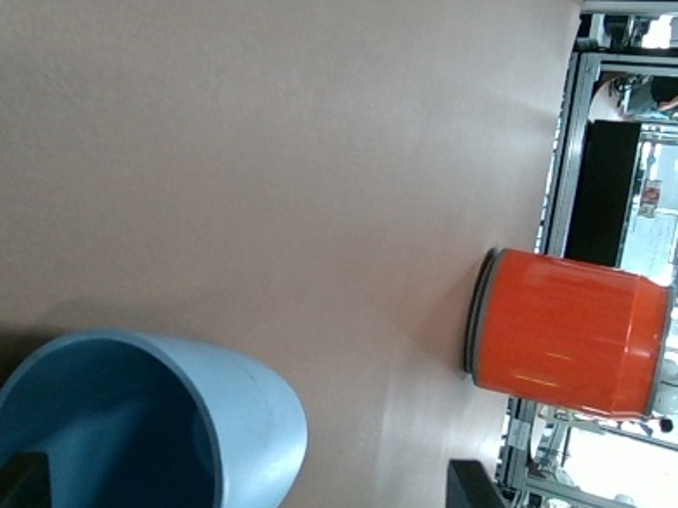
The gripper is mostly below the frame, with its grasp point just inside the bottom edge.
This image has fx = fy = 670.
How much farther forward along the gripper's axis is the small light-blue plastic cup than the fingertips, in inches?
Depth-wise, along the approach, the small light-blue plastic cup lies in front of the fingers by 3.6 inches.
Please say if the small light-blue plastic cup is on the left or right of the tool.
With respect to the fingers, the small light-blue plastic cup is located on the left.
